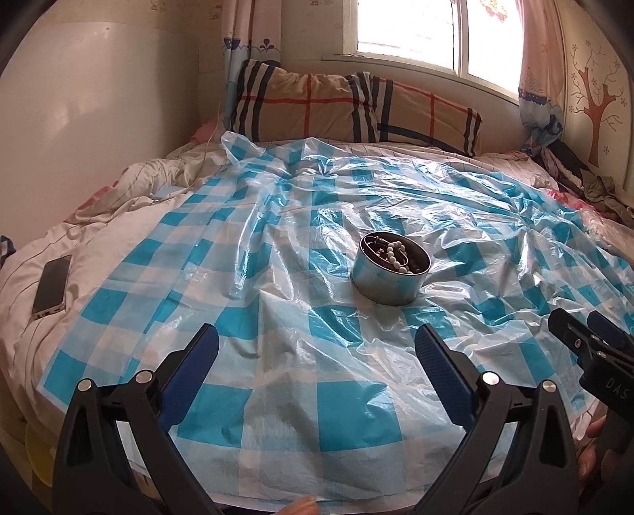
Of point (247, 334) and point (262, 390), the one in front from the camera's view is point (262, 390).
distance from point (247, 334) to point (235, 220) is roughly 23.5 cm
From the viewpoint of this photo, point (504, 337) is 20.2 cm away.
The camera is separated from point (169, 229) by 36.2 cm.
